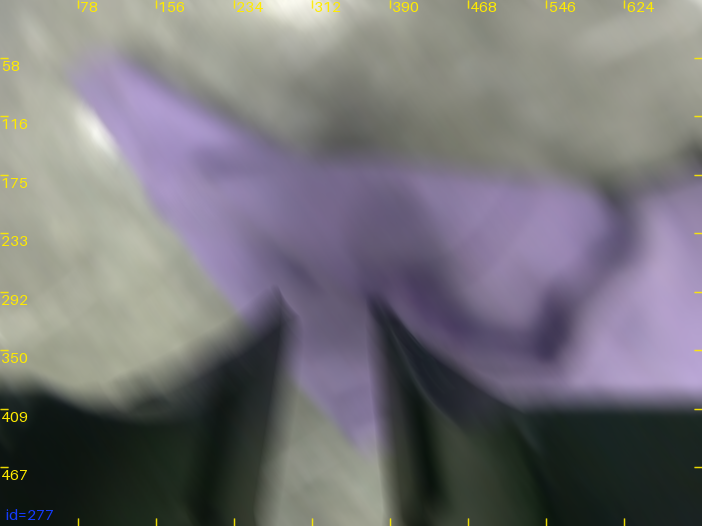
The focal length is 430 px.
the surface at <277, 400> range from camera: 12.5 centimetres.
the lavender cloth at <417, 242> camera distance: 15.1 centimetres.
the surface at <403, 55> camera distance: 13.7 centimetres.
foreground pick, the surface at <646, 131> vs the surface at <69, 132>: The surface at <69, 132>.
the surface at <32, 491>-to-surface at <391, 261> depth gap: 11.9 centimetres.
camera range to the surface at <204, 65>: 13.2 centimetres.
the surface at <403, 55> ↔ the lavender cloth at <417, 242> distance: 6.1 centimetres.
